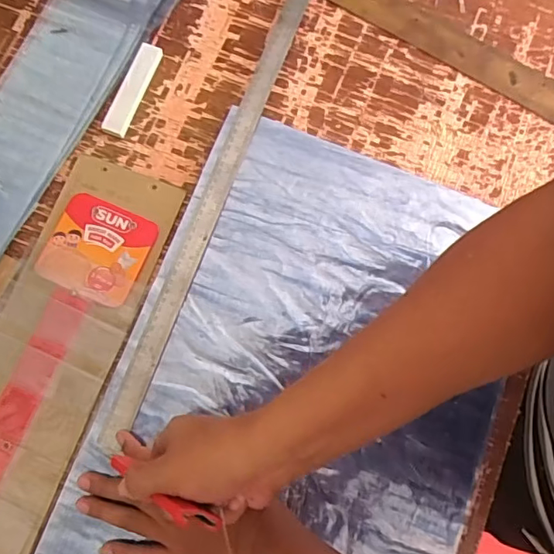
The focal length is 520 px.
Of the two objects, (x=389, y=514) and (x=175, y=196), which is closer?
(x=389, y=514)

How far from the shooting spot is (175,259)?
1.733 feet

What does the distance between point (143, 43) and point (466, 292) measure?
46.6 centimetres

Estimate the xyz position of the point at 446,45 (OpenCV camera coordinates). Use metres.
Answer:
(0.198, -0.272, 0.604)

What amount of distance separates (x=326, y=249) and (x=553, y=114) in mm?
314

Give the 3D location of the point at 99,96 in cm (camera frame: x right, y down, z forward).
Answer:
(-19.7, -20.0, 57.1)

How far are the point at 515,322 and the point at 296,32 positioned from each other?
44.1 cm

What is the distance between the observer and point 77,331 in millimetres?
516

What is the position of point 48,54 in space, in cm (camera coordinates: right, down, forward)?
(-25.7, -25.0, 58.0)

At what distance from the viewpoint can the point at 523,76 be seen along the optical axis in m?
0.599

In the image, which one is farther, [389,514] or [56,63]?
[56,63]

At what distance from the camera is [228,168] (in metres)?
0.551

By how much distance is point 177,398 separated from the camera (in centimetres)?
50.4

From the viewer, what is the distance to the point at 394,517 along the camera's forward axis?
1.626ft

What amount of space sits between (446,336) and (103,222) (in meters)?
0.374

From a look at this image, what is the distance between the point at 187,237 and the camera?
53.4 cm

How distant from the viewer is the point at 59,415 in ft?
1.640

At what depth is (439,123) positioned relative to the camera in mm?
586

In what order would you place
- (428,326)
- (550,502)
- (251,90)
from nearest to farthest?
(428,326), (550,502), (251,90)

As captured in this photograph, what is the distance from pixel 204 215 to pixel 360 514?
1.098 ft

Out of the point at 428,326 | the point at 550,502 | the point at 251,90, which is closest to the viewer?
the point at 428,326

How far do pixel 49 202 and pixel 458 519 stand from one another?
528mm

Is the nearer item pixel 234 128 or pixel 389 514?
pixel 389 514
